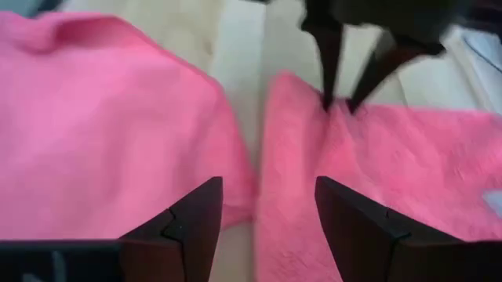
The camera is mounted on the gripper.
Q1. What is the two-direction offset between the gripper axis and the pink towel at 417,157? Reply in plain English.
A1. In the gripper frame, pointing the fingers straight at the pink towel at 417,157 calls for a shift of 119 millimetres to the right and 23 millimetres down.

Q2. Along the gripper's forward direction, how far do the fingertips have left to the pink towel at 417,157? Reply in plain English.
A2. The along-axis distance from the fingertips to the pink towel at 417,157 works out to 83 millimetres.

